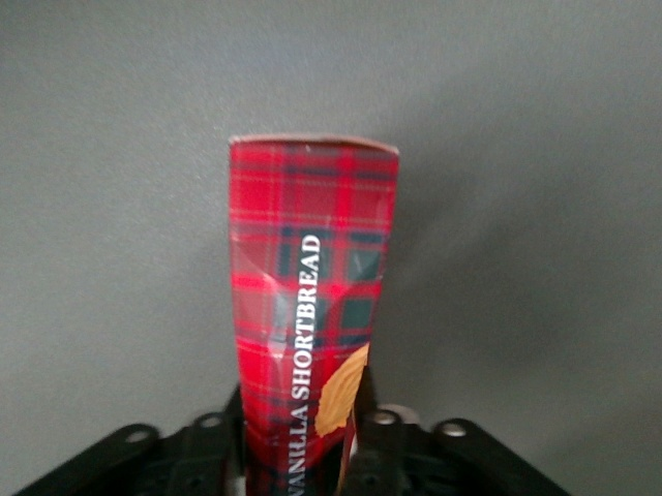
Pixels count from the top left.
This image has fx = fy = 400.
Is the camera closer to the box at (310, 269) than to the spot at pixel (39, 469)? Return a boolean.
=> true
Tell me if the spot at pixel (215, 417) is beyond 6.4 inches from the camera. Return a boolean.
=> false
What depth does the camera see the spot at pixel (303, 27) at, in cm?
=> 18 centimetres or so.
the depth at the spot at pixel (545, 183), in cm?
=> Estimated at 19 centimetres.
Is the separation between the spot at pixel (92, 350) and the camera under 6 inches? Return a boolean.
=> false
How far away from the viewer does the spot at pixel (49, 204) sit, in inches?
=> It's about 8 inches away.
